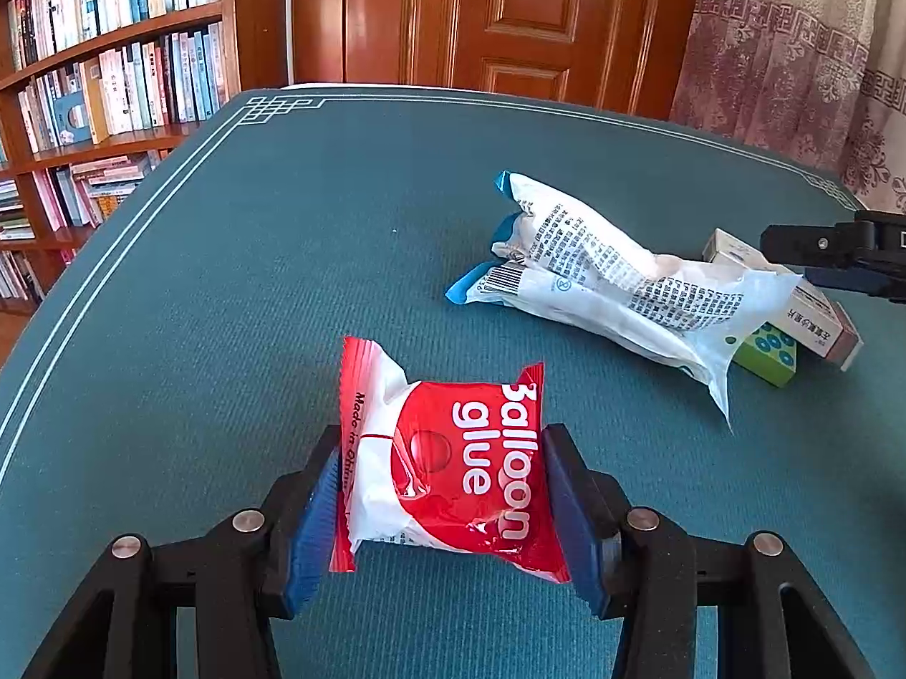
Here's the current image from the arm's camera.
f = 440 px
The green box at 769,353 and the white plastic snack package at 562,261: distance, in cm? 11.6 centimetres
